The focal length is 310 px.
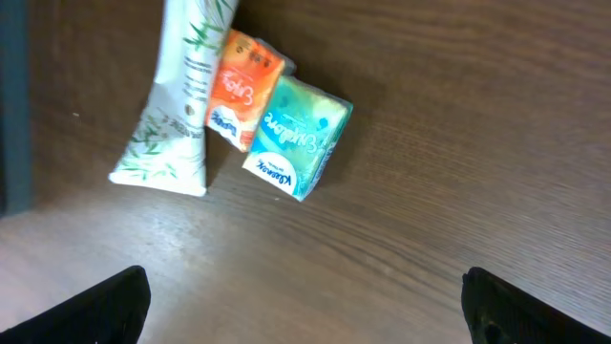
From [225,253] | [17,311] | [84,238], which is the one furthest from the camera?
[17,311]

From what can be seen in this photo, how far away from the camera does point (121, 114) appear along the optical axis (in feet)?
1.004

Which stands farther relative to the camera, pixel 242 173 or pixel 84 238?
pixel 84 238

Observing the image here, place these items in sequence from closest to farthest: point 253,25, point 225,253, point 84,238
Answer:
1. point 253,25
2. point 225,253
3. point 84,238

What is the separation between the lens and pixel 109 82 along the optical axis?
303 millimetres

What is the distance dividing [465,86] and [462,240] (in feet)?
0.337

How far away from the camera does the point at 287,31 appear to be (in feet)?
0.748

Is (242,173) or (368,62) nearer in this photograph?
(368,62)

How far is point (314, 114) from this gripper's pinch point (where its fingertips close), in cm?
13.0

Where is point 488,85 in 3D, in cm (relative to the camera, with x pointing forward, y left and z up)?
(18.9, -11.4, 5.3)

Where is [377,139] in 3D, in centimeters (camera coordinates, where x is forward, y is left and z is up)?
(22.0, -5.3, 2.2)

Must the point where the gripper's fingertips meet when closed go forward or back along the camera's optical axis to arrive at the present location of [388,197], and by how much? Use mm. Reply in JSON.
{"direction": "forward", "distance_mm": 130}

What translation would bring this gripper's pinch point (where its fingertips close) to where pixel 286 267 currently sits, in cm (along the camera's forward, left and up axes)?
(17.5, 1.4, -4.8)

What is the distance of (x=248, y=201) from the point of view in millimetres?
270

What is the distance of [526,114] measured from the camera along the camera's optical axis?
7.27 inches

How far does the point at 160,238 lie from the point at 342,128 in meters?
0.226

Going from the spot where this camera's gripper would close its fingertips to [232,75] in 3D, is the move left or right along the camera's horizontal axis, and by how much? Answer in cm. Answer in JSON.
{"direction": "left", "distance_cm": 5.0}

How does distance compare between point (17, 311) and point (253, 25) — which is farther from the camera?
point (17, 311)

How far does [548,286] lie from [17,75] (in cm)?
52.1

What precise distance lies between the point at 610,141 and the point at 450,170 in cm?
8.3

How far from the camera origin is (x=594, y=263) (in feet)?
0.612

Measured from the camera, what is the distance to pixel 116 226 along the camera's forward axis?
1.120ft

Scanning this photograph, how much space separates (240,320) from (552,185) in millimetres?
279

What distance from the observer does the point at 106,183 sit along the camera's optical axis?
0.334m

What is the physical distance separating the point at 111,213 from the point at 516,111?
15.14 inches

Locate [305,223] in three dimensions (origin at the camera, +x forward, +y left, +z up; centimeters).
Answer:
(25.4, -0.2, -4.2)

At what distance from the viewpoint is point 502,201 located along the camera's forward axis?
0.650 feet
